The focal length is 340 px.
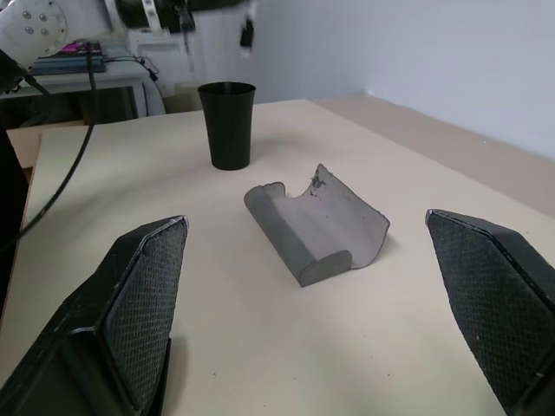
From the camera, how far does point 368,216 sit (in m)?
0.365

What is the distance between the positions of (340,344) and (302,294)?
0.059 metres

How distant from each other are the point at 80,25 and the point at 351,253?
13.98 inches

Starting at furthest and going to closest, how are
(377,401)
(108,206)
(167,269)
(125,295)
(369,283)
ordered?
(108,206) > (369,283) > (377,401) > (167,269) > (125,295)

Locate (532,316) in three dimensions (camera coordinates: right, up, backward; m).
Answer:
(0.046, -0.020, -0.061)

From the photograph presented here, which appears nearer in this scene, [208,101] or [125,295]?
[125,295]

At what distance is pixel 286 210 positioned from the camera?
16.37 inches

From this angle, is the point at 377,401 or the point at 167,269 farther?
the point at 377,401

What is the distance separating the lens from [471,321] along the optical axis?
0.079 metres

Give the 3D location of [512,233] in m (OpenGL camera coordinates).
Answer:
(0.051, -0.006, -0.074)

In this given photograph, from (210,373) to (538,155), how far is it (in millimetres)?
639

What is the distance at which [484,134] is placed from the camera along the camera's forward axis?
0.670 metres

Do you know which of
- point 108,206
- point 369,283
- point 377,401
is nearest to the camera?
point 377,401

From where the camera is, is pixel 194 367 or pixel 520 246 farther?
pixel 194 367

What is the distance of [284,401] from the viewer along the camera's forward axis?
0.721ft

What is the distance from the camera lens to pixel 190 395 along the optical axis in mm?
224

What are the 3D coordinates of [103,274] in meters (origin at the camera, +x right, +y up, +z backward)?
(-0.033, -0.013, -0.064)

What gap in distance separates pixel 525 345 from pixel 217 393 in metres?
0.209

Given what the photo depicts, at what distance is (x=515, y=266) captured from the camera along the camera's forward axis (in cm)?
6.6

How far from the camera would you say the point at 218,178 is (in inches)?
19.20

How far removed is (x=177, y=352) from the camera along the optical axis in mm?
252

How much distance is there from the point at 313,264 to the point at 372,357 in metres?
0.092

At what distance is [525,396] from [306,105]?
811 millimetres
